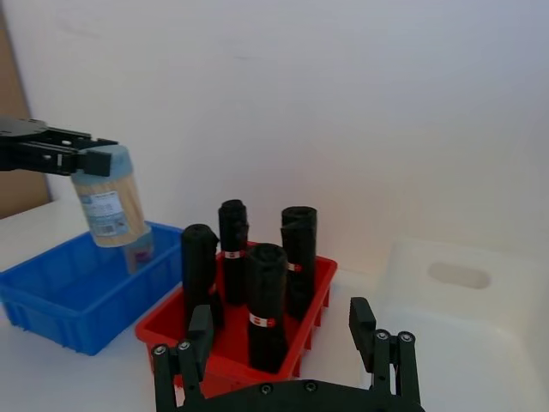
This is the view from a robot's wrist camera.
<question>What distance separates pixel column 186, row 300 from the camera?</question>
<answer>40.2 centimeters</answer>
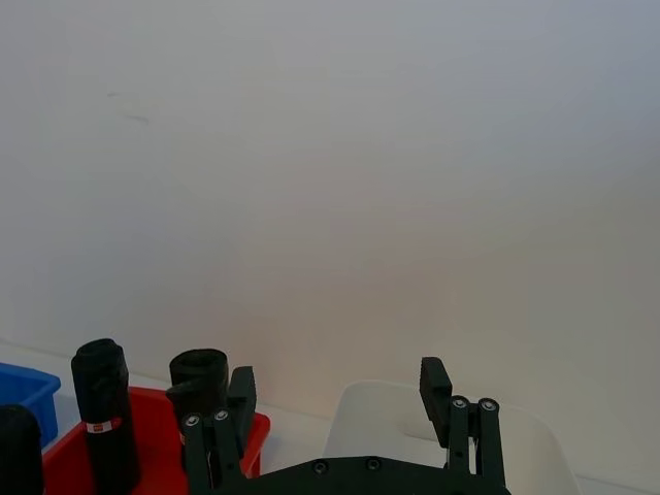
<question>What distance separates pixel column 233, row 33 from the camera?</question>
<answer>40.3 centimeters</answer>
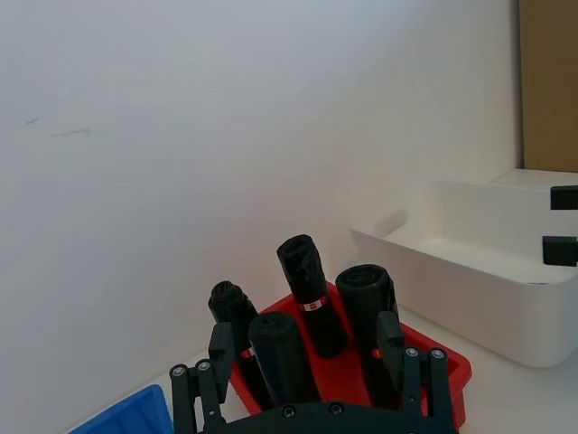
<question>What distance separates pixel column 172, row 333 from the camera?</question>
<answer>51.9 centimeters</answer>
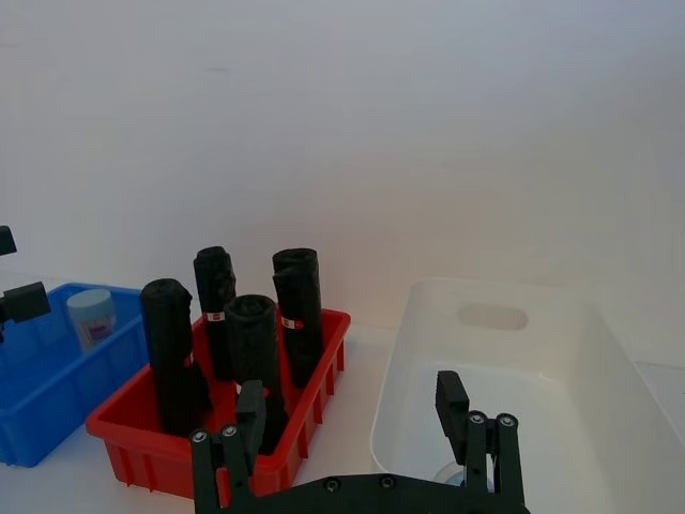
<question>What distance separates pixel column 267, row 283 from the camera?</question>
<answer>65.5 centimeters</answer>
